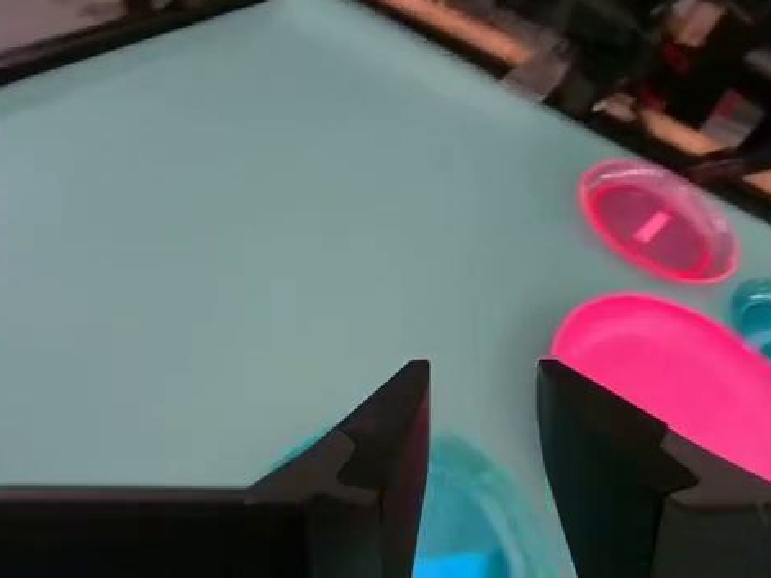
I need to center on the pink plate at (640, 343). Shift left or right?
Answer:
right
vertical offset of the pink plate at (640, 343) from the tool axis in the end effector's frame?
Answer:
4.5 inches down
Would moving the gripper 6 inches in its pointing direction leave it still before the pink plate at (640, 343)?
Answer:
yes
